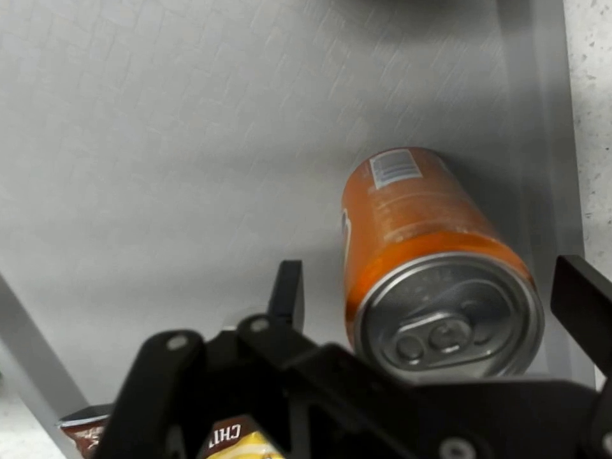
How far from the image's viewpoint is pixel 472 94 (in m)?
0.199

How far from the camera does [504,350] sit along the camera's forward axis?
134mm

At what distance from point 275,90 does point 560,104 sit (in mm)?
123

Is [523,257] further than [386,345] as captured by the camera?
Yes

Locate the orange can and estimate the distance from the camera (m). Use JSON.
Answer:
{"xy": [426, 216], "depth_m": 0.138}

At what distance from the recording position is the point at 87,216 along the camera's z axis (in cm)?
23.5

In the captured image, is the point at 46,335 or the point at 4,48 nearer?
the point at 4,48

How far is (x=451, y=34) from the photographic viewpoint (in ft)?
0.623

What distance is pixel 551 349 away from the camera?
0.253 m

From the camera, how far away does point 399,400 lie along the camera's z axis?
80mm

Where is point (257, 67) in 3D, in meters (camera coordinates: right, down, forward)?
(-0.021, -0.069, 0.201)

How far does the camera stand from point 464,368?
137 millimetres

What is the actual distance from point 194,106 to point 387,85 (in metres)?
0.086

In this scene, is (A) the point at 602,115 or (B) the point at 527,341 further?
(A) the point at 602,115

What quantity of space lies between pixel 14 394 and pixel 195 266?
149 millimetres

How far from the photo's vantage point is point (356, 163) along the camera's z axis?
0.216 m

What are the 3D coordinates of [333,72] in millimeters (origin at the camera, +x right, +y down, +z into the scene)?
(12, -68, 200)

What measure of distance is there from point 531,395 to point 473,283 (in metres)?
0.043
